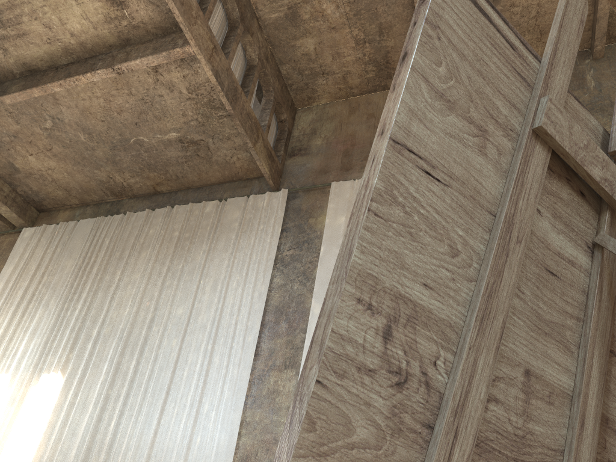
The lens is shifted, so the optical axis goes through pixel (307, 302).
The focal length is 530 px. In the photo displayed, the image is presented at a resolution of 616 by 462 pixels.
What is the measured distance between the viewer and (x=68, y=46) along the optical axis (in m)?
9.86

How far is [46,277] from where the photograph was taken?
497 inches

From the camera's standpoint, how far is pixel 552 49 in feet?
2.11

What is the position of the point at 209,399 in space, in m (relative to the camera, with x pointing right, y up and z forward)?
(-1.71, -1.68, 9.15)

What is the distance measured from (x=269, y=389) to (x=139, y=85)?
649 centimetres

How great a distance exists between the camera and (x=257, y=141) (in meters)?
10.8

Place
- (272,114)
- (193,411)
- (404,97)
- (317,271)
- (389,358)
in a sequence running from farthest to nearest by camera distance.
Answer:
(272,114), (317,271), (193,411), (404,97), (389,358)

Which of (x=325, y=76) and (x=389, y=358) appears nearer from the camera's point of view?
(x=389, y=358)

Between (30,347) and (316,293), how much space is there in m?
6.52

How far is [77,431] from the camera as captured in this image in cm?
981

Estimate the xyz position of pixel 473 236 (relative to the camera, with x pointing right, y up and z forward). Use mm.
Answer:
(170, 67, 541)

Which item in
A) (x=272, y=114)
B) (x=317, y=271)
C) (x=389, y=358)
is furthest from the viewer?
(x=272, y=114)

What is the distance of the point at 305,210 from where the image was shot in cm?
1106

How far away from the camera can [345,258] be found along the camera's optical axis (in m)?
0.46

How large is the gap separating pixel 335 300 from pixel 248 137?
417 inches

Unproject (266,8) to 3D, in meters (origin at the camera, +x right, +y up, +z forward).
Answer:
(-0.87, 6.11, 11.00)

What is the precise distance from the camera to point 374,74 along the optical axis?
11.9 metres

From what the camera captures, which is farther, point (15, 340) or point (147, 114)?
point (15, 340)

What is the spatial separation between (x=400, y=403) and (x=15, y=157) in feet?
48.0

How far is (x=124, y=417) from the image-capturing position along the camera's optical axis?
9663 mm

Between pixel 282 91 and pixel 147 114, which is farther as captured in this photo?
pixel 282 91

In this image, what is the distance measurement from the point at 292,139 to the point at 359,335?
12.7 metres

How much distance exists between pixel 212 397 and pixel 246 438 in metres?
0.99
